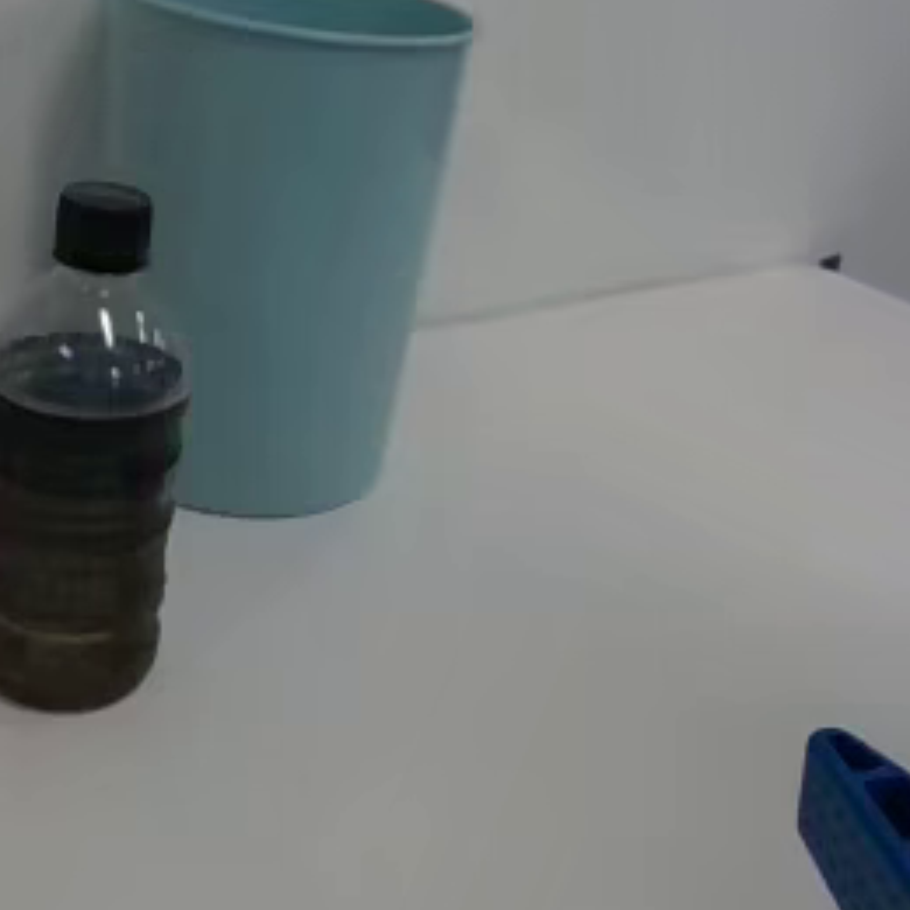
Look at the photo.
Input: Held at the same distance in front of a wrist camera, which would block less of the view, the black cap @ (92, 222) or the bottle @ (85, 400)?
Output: the black cap
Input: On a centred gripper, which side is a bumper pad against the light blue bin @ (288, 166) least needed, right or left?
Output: right
